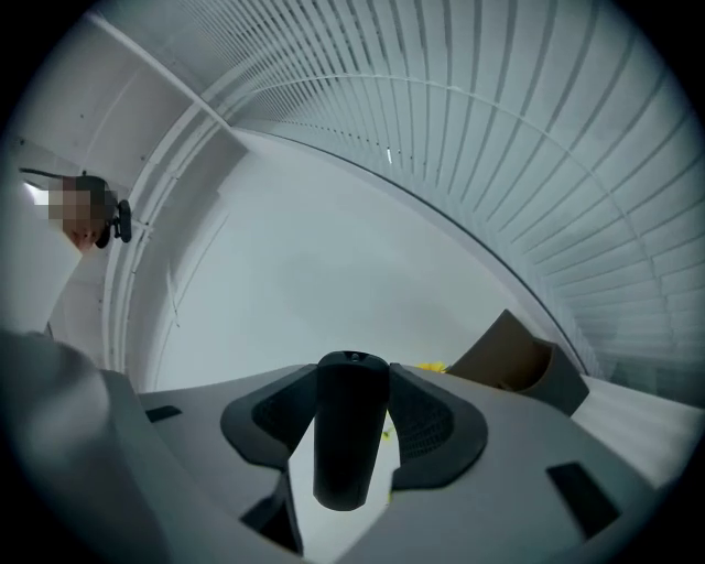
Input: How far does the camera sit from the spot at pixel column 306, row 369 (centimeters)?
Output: 9.8 centimeters
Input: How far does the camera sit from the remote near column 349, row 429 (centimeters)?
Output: 9.8 centimeters
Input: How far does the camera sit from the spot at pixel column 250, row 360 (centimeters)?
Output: 64.1 centimeters
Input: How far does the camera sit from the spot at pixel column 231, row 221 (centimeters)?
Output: 86.4 centimeters
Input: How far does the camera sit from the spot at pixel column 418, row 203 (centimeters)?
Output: 23.9 centimeters
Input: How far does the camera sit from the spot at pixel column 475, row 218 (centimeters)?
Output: 17.3 centimeters
